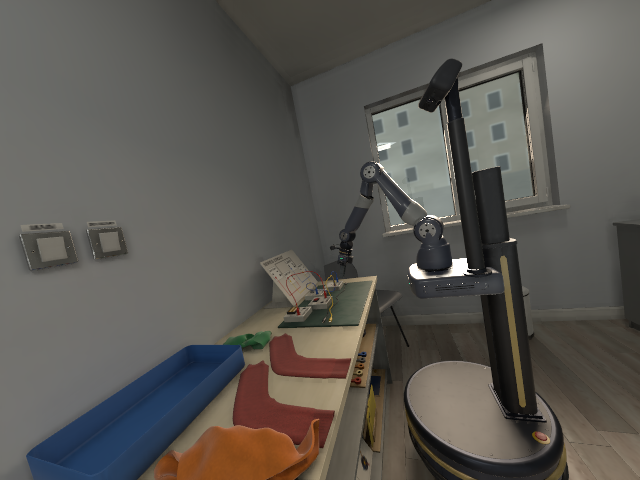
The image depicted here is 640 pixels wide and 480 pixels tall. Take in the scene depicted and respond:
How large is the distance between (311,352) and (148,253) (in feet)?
2.135

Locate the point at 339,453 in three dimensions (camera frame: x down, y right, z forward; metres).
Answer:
(0.679, 0.062, 0.724)

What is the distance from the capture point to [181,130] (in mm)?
990

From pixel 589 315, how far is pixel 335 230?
7.178 feet

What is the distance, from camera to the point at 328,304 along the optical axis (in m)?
1.111

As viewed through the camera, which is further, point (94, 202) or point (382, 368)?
point (382, 368)

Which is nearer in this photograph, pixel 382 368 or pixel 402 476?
pixel 402 476

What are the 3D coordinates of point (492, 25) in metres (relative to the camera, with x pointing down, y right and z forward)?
(-1.671, 1.344, 1.775)

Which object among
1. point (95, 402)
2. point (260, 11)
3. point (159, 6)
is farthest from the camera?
point (260, 11)

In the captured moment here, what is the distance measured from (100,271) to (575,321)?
9.834ft

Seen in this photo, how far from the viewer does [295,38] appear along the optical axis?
1.754 m

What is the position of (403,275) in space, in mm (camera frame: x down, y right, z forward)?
(349, 822, 2242)

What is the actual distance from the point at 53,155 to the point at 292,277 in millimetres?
1070

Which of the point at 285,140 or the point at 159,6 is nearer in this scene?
the point at 159,6

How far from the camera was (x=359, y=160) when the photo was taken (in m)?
2.225

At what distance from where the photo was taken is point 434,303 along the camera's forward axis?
2.188 metres

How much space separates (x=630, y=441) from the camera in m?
0.982

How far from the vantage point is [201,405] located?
0.587m

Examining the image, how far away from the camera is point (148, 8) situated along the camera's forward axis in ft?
3.055

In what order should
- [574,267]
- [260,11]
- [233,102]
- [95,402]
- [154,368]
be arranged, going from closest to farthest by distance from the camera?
[95,402]
[154,368]
[233,102]
[260,11]
[574,267]

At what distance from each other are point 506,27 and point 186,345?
2944mm

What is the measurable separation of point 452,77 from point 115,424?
137.2cm

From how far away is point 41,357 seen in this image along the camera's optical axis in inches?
20.71
